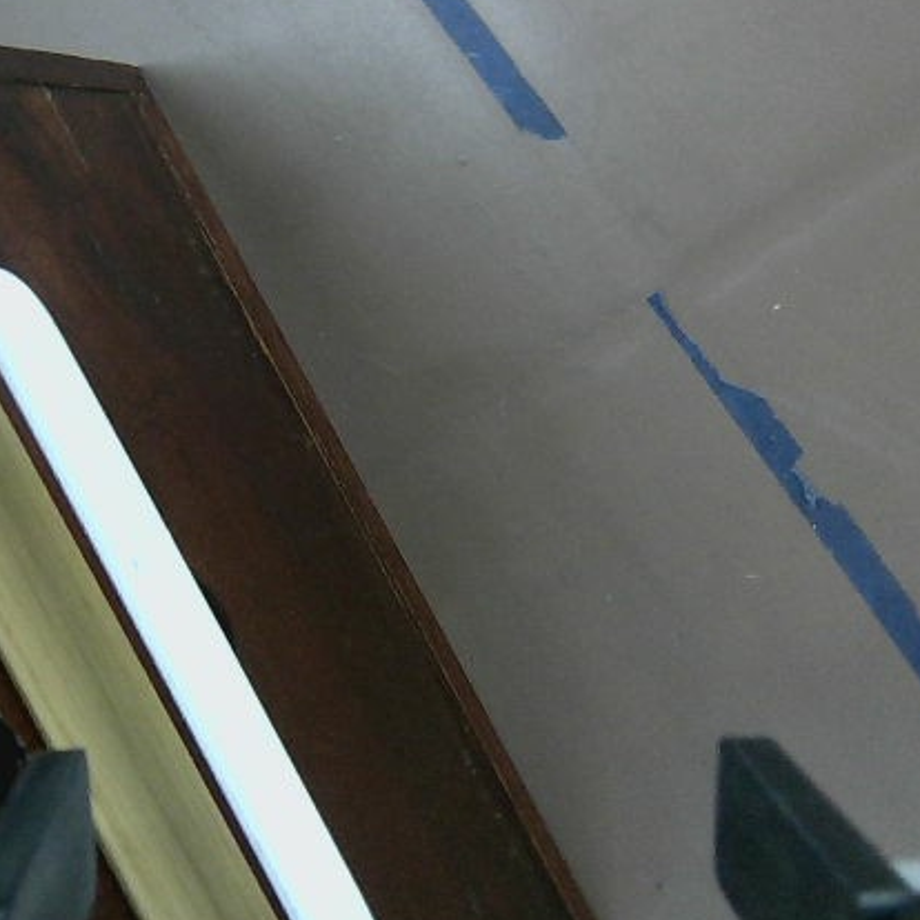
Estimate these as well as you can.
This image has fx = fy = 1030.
1. How far off are the gripper fingertips from the white bar handle at (243, 752)?
Approximately 3.2 centimetres.
